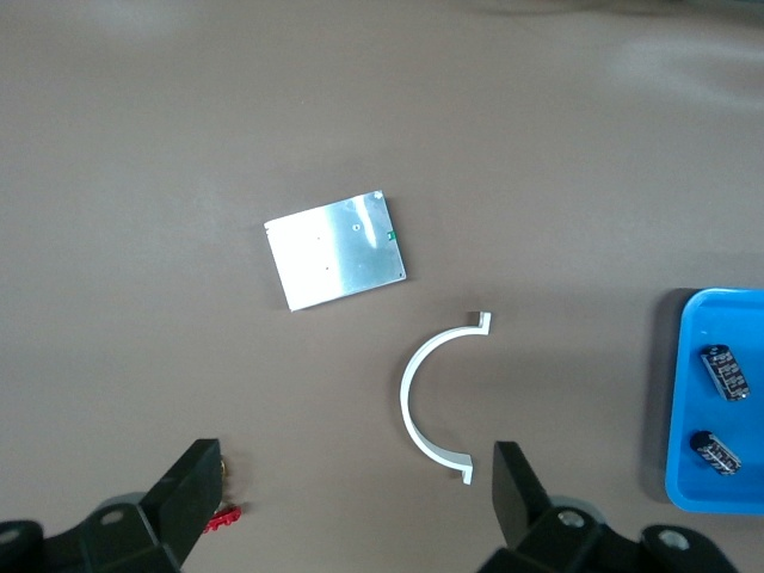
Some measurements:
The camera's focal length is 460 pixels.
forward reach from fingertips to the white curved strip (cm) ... 35.8
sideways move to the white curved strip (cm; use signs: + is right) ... 9.0
